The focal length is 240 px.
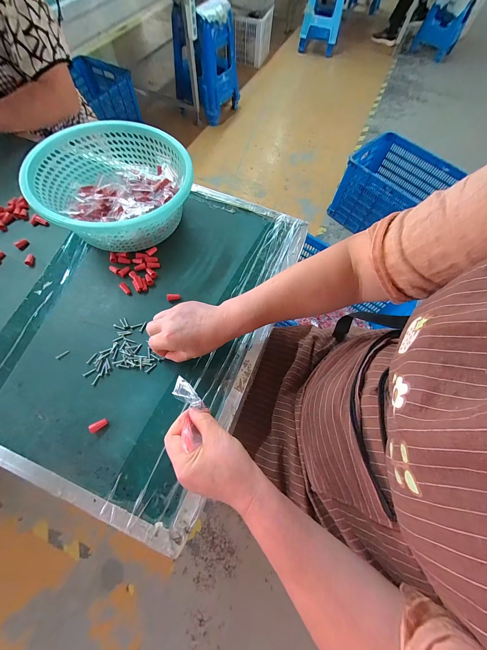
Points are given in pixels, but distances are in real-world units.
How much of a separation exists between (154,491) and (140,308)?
0.283 m

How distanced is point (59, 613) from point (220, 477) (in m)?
1.108

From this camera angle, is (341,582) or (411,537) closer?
(411,537)

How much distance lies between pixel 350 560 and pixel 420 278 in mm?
290

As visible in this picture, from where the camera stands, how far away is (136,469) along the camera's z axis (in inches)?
13.20

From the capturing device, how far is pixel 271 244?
49.7 centimetres

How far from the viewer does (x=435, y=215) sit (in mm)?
227

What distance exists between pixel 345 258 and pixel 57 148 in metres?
0.551

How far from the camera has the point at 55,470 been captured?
0.333 m

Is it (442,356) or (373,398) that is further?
(373,398)

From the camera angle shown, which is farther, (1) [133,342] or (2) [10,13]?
(2) [10,13]

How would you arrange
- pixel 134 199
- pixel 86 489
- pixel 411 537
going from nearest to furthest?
pixel 411 537, pixel 86 489, pixel 134 199

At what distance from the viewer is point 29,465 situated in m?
0.336

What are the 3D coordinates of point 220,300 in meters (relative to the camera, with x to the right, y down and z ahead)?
(-0.042, -0.045, 0.446)

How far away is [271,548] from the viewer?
0.748ft

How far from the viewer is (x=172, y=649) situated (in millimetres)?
785

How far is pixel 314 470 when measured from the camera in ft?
1.052

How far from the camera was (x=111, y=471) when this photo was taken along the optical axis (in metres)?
0.336

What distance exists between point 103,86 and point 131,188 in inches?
75.18

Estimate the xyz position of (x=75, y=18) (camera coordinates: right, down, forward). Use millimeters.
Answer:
(-735, -1337, 1052)

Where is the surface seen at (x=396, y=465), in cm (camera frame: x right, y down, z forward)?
(12.1, 11.1, 19.0)

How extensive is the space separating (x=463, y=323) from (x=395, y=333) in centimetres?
14.5

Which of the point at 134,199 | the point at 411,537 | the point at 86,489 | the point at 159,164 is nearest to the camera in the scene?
the point at 411,537
